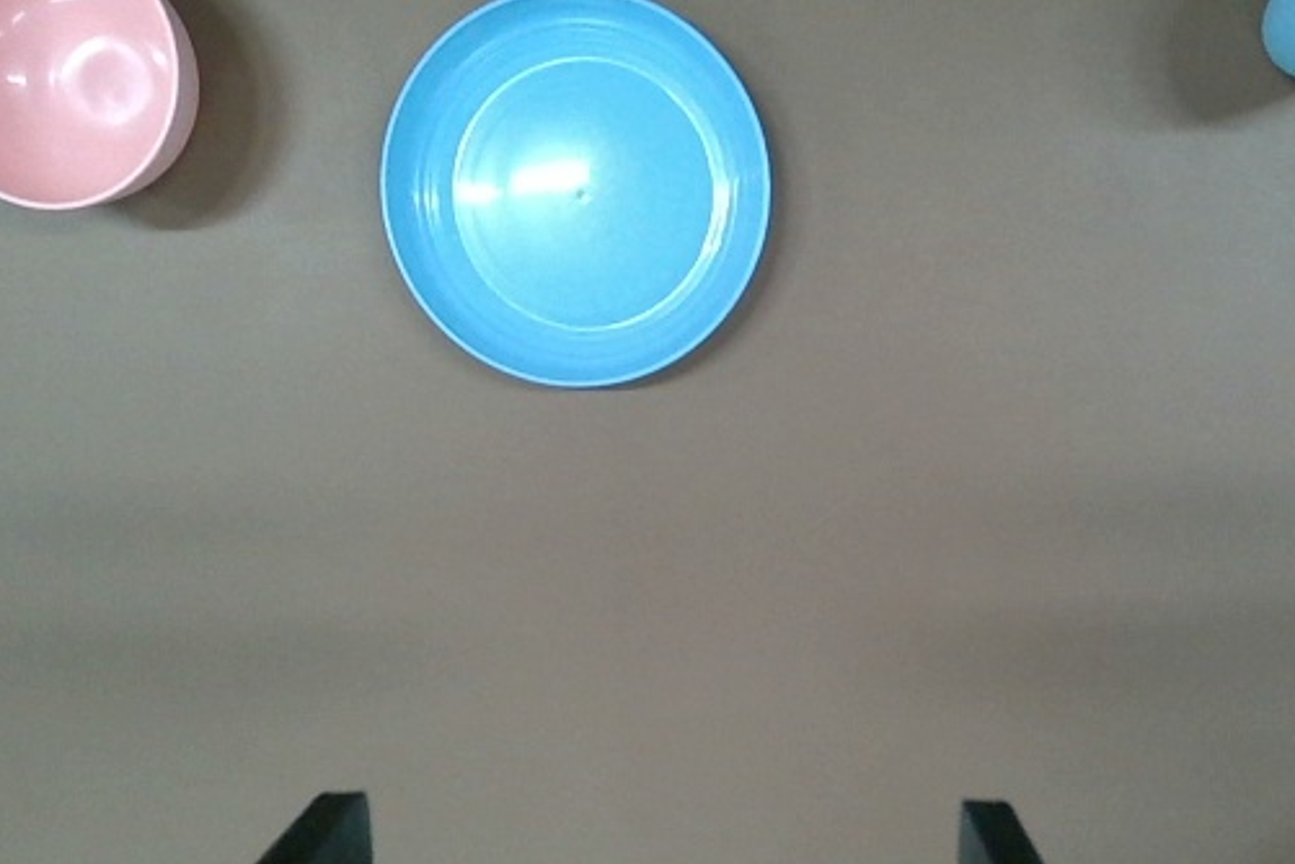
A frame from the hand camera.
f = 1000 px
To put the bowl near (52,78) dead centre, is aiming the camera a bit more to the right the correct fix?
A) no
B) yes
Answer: A) no
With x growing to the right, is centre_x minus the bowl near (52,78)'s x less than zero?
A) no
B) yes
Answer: A) no
